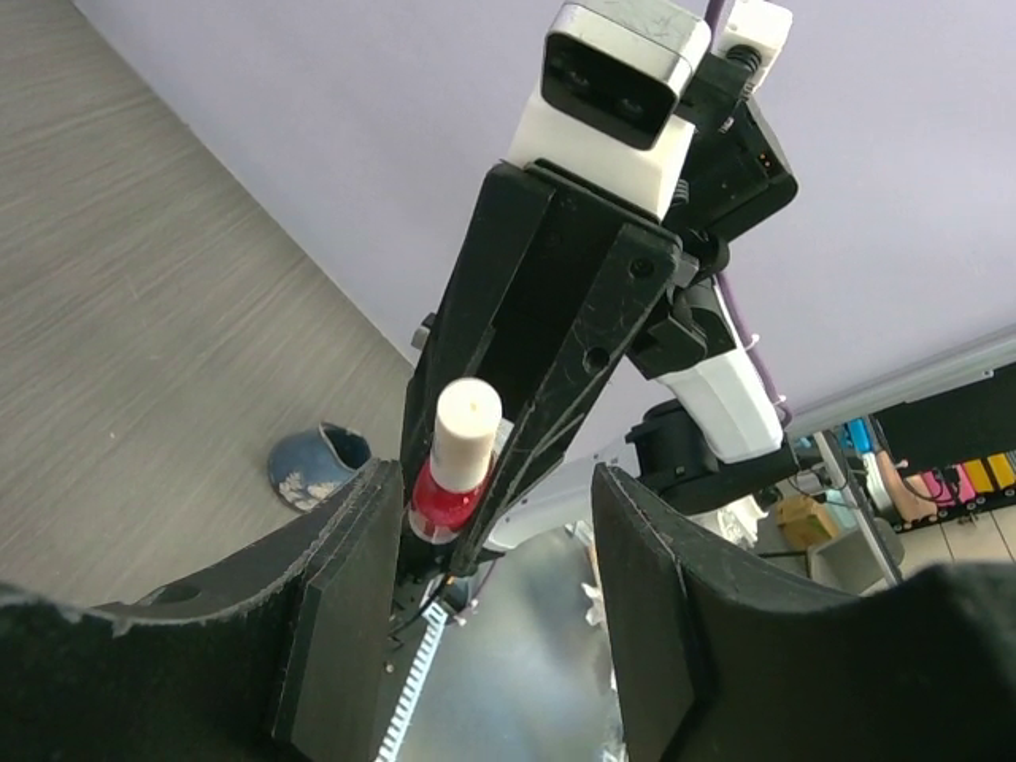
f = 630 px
Hey, how wide's the tall white cap? [meters] Answer: 0.015
Compute the depth of the bottle in camera coordinates. [meters] Answer: 0.177
Kindly provide the distance between the bottle near (450, 484) and the tall white cap near (467, 421). [meters] Answer: 0.033
